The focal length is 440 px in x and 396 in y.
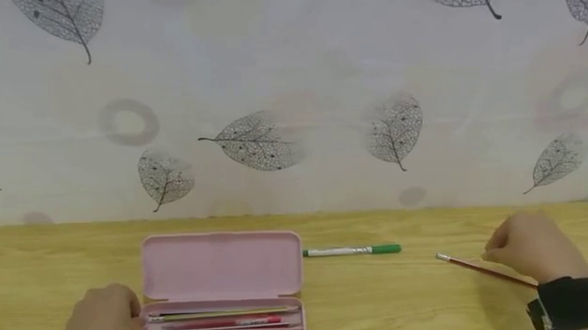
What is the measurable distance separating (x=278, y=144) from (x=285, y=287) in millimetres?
215

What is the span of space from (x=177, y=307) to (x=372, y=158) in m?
0.34

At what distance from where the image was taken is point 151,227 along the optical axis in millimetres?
678

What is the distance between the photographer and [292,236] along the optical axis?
553 mm

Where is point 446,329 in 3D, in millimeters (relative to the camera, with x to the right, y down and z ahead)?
(187, 223, 513)

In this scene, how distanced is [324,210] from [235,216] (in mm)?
141

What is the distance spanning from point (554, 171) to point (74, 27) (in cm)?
67.7

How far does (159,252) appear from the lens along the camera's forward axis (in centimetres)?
54.9

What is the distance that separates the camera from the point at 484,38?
1.758ft

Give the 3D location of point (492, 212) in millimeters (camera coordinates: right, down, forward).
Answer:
(315, 84, 690)

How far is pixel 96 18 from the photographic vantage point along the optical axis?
512 mm

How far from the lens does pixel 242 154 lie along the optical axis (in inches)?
24.50

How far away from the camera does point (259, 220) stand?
0.69 meters

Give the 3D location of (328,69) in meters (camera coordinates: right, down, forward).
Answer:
(0.041, -0.123, 0.547)

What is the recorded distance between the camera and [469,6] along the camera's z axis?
1.675 feet

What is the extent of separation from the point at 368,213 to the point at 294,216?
118 millimetres

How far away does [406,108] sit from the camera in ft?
1.91
